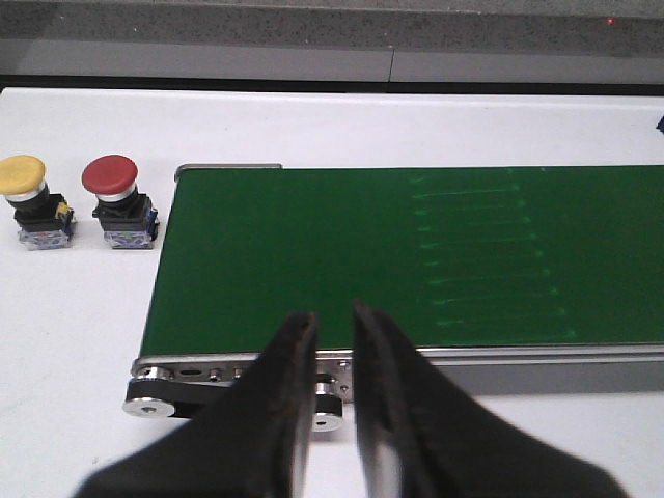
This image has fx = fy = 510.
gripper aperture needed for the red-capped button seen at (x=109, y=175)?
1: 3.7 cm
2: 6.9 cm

1

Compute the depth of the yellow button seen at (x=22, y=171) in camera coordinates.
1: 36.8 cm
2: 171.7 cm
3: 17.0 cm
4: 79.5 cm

1

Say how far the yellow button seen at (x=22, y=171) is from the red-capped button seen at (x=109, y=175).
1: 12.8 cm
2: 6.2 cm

2

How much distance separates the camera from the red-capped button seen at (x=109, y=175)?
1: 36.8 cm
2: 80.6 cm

1

